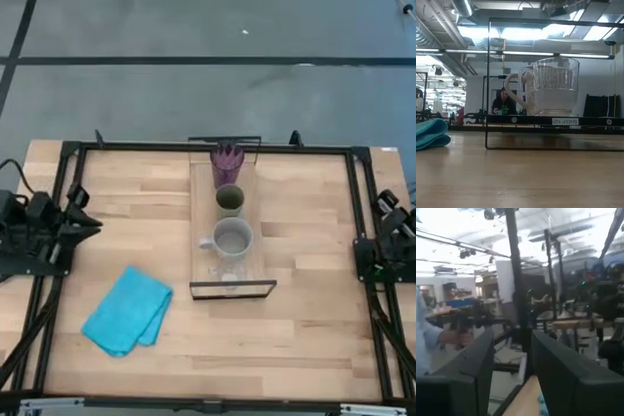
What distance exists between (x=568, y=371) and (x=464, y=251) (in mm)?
5029

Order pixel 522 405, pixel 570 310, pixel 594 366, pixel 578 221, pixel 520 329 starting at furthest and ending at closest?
pixel 578 221 > pixel 570 310 > pixel 520 329 > pixel 522 405 > pixel 594 366

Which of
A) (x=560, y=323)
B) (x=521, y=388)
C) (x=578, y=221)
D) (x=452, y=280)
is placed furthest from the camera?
(x=452, y=280)

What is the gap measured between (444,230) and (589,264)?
3.259 m

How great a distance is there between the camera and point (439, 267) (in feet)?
14.644

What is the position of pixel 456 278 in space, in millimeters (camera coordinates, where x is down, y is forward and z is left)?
(-852, 4638, 1619)

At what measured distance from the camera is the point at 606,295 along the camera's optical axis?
681 mm

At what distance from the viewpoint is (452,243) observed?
4.440 meters

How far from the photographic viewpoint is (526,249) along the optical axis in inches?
167.64

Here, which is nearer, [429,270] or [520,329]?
[520,329]

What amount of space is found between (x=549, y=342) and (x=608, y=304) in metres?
0.601

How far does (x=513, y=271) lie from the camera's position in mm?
864

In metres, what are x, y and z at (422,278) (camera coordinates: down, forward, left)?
(-0.819, 4.325, 2.386)

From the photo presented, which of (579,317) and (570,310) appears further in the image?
(570,310)

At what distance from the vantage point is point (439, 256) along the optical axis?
14.535ft

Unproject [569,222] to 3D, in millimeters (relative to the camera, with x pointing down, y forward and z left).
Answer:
(-1913, 4166, -1034)

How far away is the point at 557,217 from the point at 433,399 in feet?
15.247

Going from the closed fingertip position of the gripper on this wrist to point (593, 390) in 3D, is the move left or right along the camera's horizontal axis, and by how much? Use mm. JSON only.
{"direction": "right", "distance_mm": 26}

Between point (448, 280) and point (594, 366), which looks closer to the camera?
point (594, 366)

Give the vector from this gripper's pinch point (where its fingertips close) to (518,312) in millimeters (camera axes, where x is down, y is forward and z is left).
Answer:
(-17, 775, 4)

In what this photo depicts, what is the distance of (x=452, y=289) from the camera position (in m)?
4.467

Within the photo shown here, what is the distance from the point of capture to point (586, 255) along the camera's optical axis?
14.269 ft

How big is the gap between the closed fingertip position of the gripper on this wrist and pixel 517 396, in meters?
0.705

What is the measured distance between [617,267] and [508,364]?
422.0 cm

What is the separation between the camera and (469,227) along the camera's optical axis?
412.5 cm

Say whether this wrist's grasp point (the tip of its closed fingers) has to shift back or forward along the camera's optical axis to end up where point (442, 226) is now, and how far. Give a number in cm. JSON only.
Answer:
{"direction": "forward", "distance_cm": 366.2}

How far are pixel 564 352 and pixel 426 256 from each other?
499.0 cm
